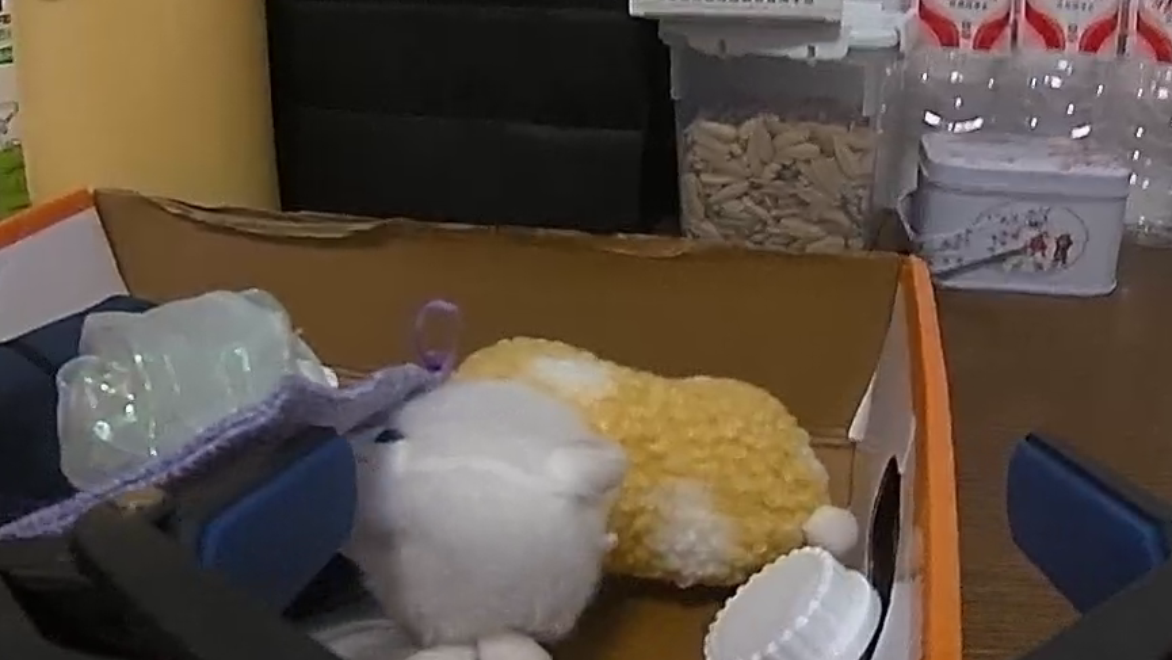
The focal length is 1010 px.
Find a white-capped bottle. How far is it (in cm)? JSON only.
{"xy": [800, 626], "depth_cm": 20.1}
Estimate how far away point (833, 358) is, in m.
0.327
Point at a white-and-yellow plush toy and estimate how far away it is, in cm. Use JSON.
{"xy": [724, 465], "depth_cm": 23.7}
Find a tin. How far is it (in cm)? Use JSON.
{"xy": [1023, 220], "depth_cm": 47.3}
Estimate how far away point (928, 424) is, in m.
0.210
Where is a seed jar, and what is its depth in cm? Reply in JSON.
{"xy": [779, 132], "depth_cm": 49.1}
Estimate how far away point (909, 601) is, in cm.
16.7
